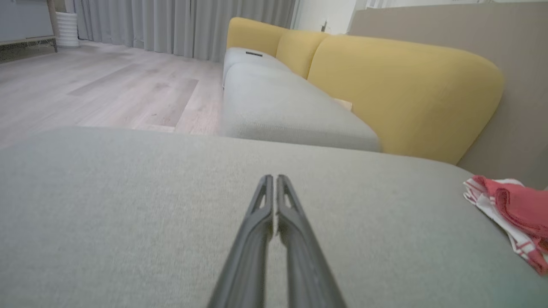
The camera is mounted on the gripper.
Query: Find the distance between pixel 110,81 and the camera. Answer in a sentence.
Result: From where the picture was taken, pixel 110,81 is about 1.637 m away.
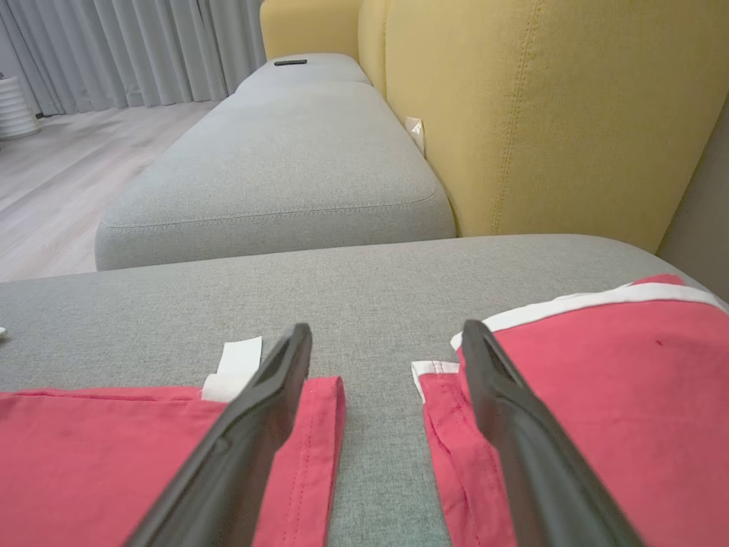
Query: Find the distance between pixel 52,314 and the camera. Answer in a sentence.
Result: From where the picture was taken, pixel 52,314 is about 0.306 m away.
